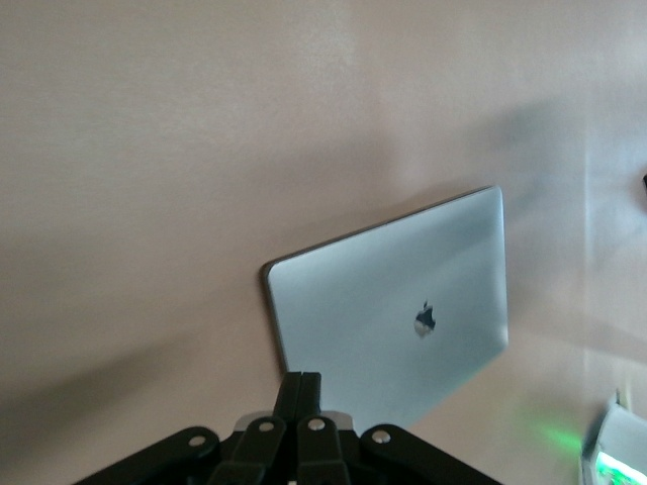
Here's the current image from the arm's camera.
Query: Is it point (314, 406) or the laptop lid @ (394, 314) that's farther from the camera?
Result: The laptop lid @ (394, 314)
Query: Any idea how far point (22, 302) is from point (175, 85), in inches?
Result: 5.8 in
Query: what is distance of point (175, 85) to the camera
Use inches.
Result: 9.3 in
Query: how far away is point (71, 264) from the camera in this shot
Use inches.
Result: 8.5 in
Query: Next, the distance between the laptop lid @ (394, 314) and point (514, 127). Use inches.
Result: 10.9 in
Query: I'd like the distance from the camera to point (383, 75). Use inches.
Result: 13.2 in
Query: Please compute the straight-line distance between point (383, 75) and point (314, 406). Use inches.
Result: 11.4 in
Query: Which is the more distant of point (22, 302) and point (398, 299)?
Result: Point (398, 299)
